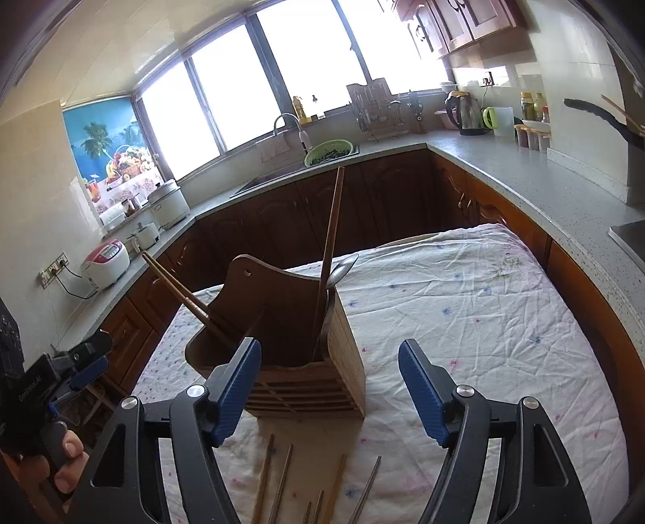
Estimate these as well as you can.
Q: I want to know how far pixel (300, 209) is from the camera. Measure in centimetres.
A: 132.8
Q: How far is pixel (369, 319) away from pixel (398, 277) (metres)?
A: 0.097
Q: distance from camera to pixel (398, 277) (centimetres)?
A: 39.9
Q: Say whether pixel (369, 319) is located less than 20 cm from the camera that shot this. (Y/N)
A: N
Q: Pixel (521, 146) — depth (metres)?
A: 0.641
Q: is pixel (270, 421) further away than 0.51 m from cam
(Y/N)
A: N
